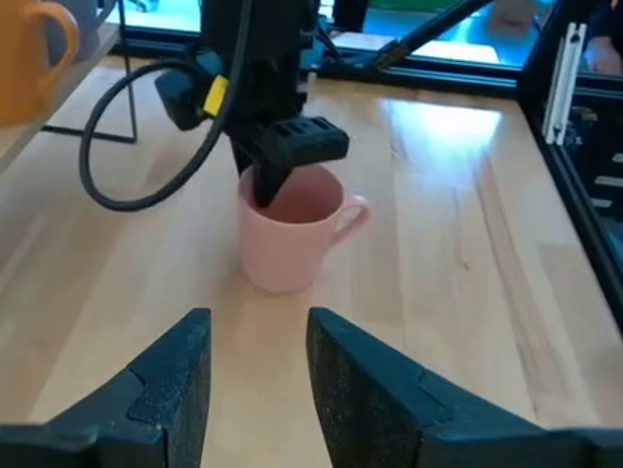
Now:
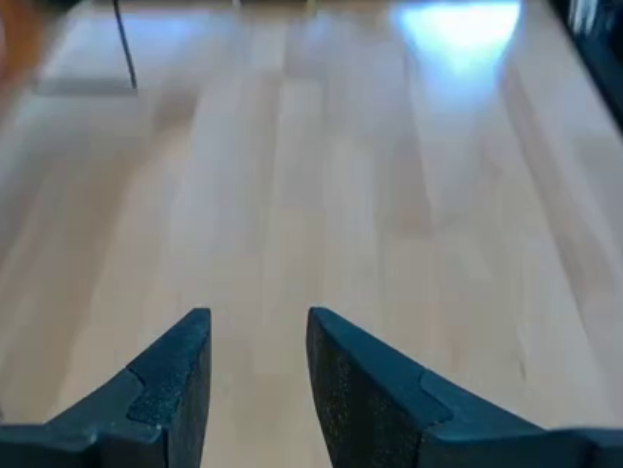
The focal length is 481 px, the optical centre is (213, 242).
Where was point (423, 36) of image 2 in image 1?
[411, 129]
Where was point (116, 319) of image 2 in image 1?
[86, 369]
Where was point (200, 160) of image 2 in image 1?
[189, 220]
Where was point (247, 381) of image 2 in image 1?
[210, 449]
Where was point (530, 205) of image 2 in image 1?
[496, 303]
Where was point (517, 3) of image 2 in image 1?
[497, 111]
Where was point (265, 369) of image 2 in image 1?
[229, 439]
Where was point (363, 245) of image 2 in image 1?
hidden
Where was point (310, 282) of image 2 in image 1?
[281, 354]
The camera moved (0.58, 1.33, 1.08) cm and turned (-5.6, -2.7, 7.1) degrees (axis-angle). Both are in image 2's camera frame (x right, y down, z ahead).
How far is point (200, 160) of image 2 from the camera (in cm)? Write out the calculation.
Match in image 1: (189, 220)
Lens distortion: small
Corrected for the turn = (189, 220) rotated by (5.6, 2.7, -7.1) degrees = (206, 174)
Disparity in y = 174 - 160 = 14 px
Pixels from centre = 174 - 242 = -68 px
Depth = (focal length * move down - pixels from centre * move ahead) / disparity = (481 * 1.33 - (-68) * 1.08) / 14 = (639.73 - (-73.44)) / 14 = 713.17 / 14 = 50.9 cm
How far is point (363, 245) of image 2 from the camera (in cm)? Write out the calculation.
Match in image 1: hidden, so can't triangulate
Depth: about 41.4 cm
